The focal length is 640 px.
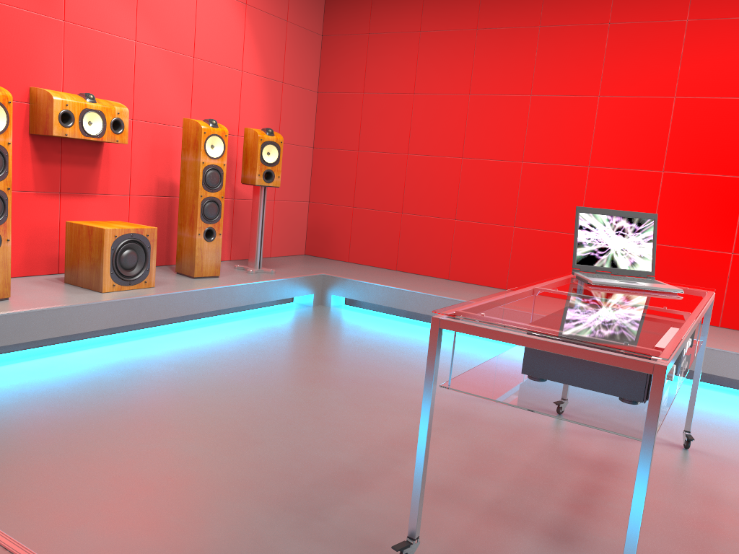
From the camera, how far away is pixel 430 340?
1.62 metres

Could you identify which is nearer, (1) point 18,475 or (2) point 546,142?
(1) point 18,475

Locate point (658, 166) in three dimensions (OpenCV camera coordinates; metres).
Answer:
(1.99, -0.76, 4.41)

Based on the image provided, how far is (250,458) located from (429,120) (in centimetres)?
372

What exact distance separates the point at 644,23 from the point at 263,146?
2.77 metres

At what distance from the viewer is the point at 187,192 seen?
13.9 ft

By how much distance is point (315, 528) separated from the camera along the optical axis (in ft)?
6.03

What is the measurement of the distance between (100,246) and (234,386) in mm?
1205

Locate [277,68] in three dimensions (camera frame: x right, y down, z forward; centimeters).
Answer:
(-77, -174, 534)

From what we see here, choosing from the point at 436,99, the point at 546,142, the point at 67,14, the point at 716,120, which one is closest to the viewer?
the point at 67,14

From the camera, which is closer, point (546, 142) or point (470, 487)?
point (470, 487)

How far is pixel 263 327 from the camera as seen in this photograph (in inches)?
163

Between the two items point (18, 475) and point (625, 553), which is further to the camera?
point (18, 475)

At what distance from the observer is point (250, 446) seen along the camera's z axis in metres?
2.35

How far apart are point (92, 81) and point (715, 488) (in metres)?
3.92

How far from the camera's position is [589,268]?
8.63 ft

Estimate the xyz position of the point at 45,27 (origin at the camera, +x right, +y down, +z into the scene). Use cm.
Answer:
(-185, -142, 364)

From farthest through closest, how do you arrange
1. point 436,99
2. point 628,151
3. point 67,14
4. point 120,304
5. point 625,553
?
point 436,99
point 628,151
point 67,14
point 120,304
point 625,553

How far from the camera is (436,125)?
5.26 meters

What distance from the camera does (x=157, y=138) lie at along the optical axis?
442cm

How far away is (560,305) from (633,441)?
4.01ft

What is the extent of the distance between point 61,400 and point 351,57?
159 inches

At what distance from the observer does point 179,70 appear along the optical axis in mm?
4489
